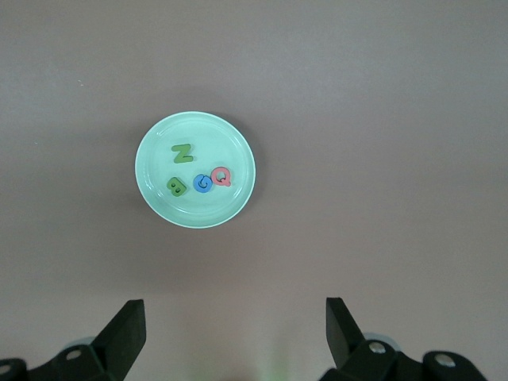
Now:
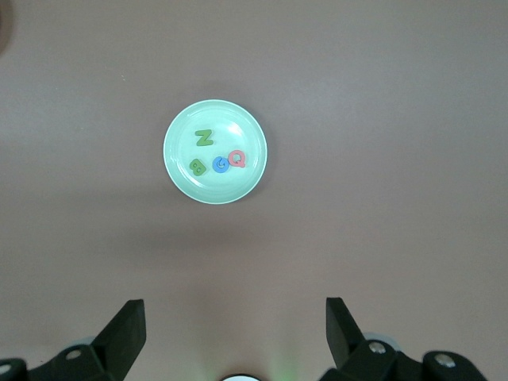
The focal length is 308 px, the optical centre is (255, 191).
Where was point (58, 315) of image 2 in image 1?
[32, 345]
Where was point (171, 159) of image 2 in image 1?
[145, 179]
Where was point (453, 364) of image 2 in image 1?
on the gripper
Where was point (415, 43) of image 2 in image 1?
[427, 38]
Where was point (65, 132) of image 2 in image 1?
[15, 150]
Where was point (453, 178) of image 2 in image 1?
[459, 190]
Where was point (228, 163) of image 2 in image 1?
[212, 182]
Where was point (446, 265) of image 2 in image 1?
[445, 279]
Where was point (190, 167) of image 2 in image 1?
[168, 186]
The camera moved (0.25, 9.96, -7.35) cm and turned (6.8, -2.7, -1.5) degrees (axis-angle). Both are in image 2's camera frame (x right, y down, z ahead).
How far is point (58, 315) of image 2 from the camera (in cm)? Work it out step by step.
Same point in image 1: (32, 345)
Lens distortion: small
Without the rotation = (32, 345) rotated by (-6.8, 2.7, 1.5) degrees = (35, 381)
Disparity in y = 381 - 315 = 66 px
Pixels from centre = 381 - 191 = 190 px
Depth = (focal length * move down - pixels from centre * move ahead) / disparity = (308 * 9.96 - 190 * (-7.35)) / 66 = (3067.68 - (-1396.5)) / 66 = 4464.18 / 66 = 67.6 cm
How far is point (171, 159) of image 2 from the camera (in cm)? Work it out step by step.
Same point in image 1: (145, 179)
Lens distortion: small
Without the rotation = (145, 179) rotated by (-6.8, 2.7, 1.5) degrees = (161, 213)
Disparity in y = 213 - 159 = 54 px
Pixels from centre = 213 - 191 = 22 px
Depth = (focal length * move down - pixels from centre * move ahead) / disparity = (308 * 9.96 - 22 * (-7.35)) / 54 = (3067.68 - (-161.7)) / 54 = 3229.38 / 54 = 59.8 cm
